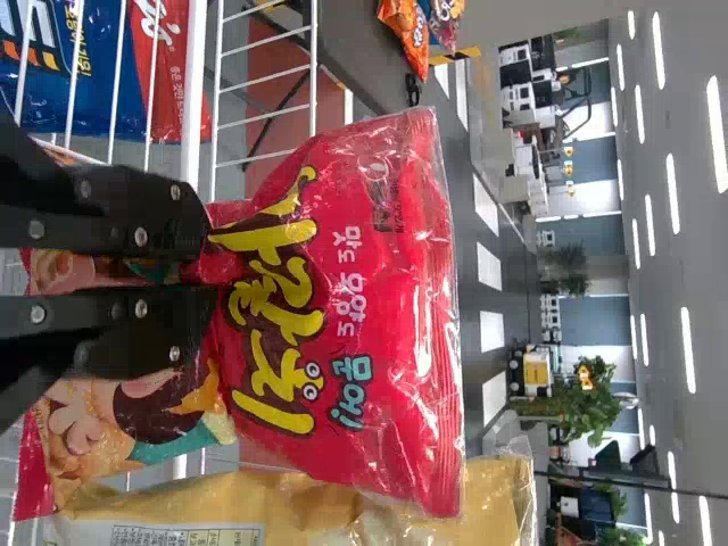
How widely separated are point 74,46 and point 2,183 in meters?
0.24

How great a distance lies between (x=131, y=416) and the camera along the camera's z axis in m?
0.13

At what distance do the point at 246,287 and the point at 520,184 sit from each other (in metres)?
6.66

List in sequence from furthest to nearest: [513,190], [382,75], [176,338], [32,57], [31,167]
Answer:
[513,190], [382,75], [32,57], [176,338], [31,167]

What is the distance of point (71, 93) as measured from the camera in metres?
0.27

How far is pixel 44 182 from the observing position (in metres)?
0.10

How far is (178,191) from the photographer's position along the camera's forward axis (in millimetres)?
134

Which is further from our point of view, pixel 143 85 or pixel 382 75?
pixel 382 75

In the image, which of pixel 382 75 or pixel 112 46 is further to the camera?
pixel 382 75

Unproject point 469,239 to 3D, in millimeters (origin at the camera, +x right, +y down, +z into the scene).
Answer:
(1112, -345, 4993)

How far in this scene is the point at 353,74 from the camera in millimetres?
981

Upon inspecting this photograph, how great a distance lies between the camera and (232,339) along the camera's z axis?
0.438 feet

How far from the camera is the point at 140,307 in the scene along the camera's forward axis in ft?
0.39

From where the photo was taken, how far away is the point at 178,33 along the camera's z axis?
31.2 cm

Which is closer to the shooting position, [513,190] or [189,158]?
[189,158]

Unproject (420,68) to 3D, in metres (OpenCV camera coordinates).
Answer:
(0.147, -0.579, 1.279)

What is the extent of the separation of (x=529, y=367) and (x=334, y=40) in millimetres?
5912

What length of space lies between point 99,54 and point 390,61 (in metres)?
1.00

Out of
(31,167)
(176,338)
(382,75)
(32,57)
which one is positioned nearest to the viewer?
(31,167)

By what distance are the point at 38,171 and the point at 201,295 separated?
52 mm

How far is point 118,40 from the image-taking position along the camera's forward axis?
0.28 meters

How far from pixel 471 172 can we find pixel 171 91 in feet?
17.39

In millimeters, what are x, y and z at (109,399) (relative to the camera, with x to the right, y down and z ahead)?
(-75, 38, 129)
